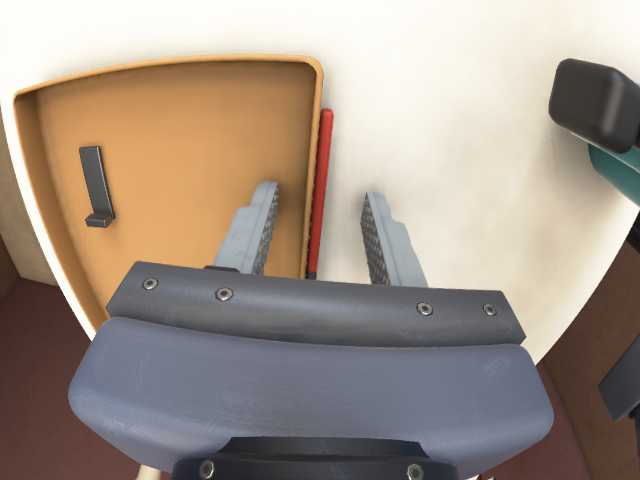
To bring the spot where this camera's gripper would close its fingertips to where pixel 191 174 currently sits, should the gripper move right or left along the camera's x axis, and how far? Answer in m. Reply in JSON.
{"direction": "left", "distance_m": 0.070}

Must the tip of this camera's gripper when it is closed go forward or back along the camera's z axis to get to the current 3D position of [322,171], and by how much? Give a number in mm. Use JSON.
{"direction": "back", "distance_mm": 20}

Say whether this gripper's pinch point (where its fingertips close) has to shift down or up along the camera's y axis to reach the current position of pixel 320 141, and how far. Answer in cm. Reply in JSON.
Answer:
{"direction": "up", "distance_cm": 2.5}

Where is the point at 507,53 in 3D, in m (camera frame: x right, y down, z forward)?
(0.098, -0.097, 0.116)

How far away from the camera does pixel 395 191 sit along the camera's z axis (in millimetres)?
164

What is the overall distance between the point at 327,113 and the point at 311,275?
91 mm

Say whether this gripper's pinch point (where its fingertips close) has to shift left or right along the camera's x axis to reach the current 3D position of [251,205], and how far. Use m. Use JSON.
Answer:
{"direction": "left", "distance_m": 0.031}

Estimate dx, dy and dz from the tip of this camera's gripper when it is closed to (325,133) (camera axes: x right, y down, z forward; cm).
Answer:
(0.2, -2.8, -3.0)

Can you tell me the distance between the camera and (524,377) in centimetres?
5.5

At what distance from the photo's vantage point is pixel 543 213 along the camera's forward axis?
0.558 ft

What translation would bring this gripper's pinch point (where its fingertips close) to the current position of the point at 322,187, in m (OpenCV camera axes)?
(0.001, -0.006, -0.015)

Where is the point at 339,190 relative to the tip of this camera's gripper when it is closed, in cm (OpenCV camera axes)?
(1.0, -0.7, 0.1)

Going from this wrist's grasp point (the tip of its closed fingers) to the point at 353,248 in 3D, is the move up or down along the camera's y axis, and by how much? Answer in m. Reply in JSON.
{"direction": "down", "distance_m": 0.025}

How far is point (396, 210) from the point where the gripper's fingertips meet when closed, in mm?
45

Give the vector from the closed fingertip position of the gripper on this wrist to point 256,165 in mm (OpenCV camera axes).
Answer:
(-33, -18, -12)

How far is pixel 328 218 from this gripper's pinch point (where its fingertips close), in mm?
14

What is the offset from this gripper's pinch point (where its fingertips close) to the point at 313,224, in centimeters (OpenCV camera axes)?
(-0.4, 1.2, -0.3)

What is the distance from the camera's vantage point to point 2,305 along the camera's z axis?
3.861ft
